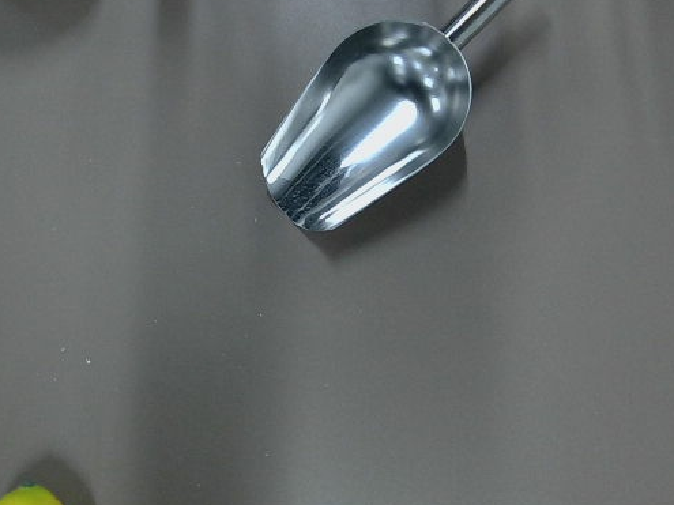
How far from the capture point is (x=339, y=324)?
1.335ft

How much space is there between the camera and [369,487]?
39.0 centimetres

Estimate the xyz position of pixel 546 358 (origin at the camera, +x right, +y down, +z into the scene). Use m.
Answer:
(0.129, 0.065, 0.399)

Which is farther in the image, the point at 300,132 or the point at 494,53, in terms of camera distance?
the point at 494,53

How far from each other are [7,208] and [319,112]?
22.9cm

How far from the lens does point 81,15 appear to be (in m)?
0.451

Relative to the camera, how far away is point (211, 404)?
1.318ft

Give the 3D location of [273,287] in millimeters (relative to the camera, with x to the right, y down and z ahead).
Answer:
(-42, 23, 412)

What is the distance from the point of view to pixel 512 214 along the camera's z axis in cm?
41.4

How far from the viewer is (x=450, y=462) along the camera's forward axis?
39.1 cm

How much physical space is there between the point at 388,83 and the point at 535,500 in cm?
26.9

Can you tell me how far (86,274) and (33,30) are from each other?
0.628 feet

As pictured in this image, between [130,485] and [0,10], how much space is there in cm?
35.7

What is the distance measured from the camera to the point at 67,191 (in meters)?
0.429

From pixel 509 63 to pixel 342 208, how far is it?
15.7 centimetres

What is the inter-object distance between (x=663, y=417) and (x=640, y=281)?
0.082 m

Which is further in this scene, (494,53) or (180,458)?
(494,53)

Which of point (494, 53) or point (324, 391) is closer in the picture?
point (324, 391)

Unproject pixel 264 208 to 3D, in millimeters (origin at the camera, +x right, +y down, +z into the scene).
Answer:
(-49, -29, 421)

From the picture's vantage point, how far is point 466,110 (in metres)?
0.379

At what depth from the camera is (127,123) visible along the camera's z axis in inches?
17.15
